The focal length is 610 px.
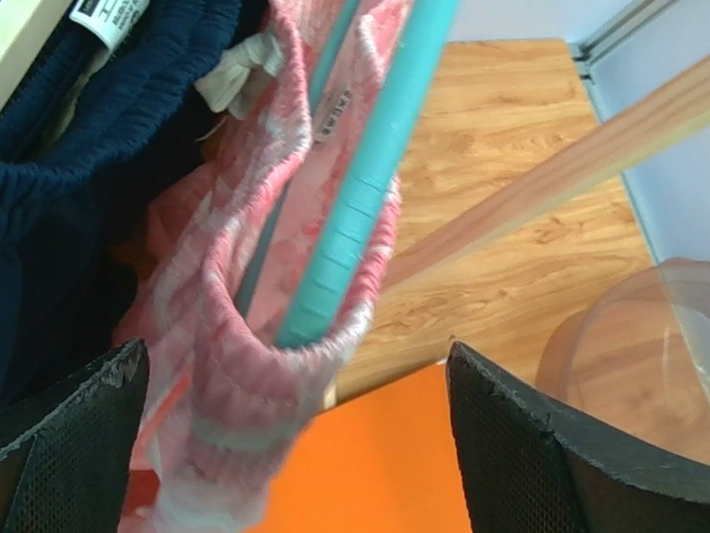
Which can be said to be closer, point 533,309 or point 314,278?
point 314,278

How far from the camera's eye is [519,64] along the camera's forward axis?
866 mm

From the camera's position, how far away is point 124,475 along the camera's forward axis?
0.127 metres

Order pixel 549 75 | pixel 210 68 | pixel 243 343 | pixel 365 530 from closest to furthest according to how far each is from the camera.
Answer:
pixel 243 343
pixel 210 68
pixel 365 530
pixel 549 75

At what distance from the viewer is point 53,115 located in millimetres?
186

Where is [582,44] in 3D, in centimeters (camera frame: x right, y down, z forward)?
(33.8, -33.3, 95.7)

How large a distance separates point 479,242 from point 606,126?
0.115m

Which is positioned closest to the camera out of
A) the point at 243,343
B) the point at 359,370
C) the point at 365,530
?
the point at 243,343

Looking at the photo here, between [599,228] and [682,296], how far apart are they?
0.129 m

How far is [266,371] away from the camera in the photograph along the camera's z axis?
124 mm

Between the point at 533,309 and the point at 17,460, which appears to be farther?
the point at 533,309

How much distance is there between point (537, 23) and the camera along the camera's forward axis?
0.856m

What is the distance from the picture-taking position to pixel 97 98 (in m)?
0.177

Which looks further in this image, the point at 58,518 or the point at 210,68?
the point at 210,68

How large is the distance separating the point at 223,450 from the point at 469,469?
54 mm

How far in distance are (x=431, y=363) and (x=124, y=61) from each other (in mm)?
529

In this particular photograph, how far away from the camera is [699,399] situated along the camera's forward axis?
2.695 feet

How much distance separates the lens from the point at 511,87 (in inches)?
33.27

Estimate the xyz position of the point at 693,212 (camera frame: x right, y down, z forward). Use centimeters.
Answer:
(45.7, -7.3, 87.5)

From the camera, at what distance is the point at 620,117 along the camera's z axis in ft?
0.998

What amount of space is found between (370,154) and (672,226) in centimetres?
88.0

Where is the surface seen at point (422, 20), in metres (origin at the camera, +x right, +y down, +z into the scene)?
(0.016, -0.060, 0.152)

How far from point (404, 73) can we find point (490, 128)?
69.0cm
